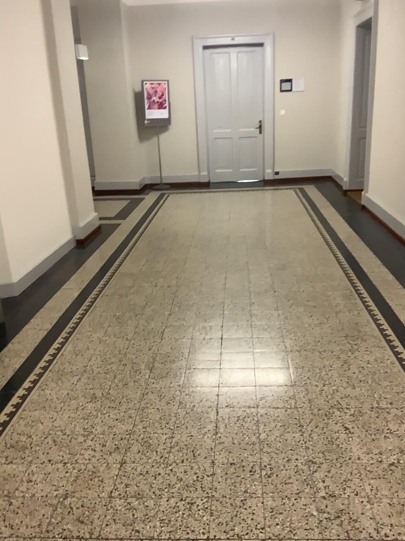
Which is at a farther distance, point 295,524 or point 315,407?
point 315,407

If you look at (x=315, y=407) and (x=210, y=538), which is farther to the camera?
(x=315, y=407)

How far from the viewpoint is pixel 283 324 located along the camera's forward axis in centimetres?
350

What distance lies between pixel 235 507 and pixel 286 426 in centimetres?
56

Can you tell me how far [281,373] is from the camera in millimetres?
2898

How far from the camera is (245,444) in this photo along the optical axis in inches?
91.6

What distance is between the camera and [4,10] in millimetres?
4120

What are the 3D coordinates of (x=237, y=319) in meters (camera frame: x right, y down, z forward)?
(0.25, 0.34, 3.61)

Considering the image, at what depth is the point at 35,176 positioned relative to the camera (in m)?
4.78

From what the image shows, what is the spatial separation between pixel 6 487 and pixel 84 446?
1.18 ft

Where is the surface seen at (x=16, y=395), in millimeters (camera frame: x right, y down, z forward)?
(-1000, 670, 2808)

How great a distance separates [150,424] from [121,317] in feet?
4.39

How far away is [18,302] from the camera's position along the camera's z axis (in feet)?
13.5

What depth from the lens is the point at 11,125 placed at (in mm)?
4272

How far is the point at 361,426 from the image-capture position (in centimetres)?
239

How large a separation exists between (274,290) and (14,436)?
2.28 meters

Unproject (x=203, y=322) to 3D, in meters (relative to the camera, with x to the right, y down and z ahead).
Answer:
(0.01, 0.36, 3.59)

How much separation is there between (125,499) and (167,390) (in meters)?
0.80

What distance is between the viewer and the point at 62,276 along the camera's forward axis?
4699 millimetres

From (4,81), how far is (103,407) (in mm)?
2872
